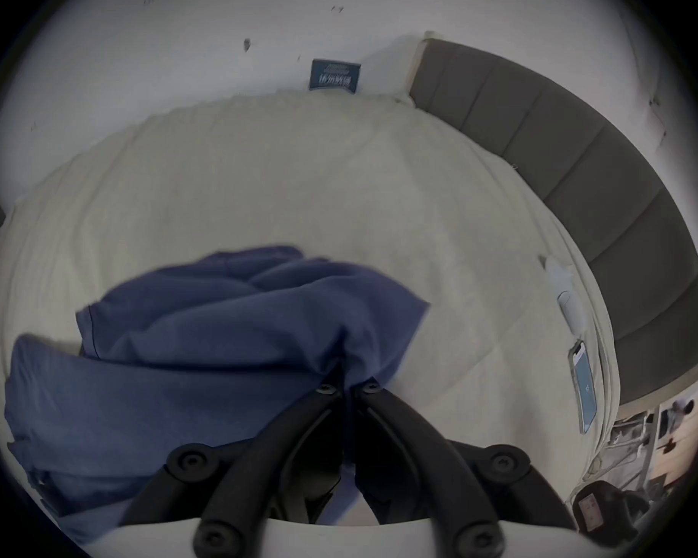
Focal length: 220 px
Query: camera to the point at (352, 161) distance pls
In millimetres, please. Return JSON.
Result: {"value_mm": 208}
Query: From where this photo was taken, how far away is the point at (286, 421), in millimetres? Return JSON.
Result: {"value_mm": 63}
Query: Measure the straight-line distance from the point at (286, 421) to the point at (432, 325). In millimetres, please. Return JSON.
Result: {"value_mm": 116}
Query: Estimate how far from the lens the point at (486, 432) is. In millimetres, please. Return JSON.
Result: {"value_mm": 116}
